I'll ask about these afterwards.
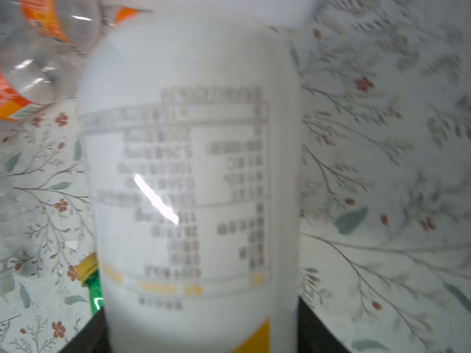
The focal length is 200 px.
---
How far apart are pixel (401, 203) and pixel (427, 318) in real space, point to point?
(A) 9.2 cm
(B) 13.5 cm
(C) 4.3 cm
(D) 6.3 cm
(A)
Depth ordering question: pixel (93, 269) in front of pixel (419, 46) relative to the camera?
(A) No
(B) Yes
(B)
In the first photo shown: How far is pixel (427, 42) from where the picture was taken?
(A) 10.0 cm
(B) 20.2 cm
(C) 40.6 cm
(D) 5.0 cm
(B)
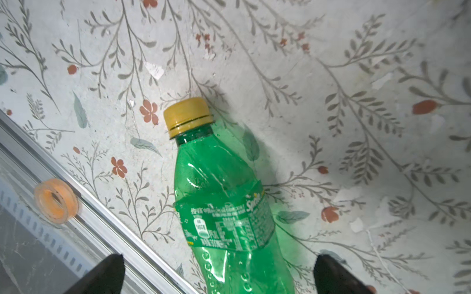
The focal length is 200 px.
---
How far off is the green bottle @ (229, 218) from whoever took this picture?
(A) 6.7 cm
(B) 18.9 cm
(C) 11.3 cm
(C)
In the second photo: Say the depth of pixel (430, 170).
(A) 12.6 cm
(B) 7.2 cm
(A)
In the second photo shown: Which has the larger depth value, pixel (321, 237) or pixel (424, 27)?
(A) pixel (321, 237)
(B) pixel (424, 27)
(A)
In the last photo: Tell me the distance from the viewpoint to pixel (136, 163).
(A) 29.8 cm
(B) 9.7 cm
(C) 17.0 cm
(C)
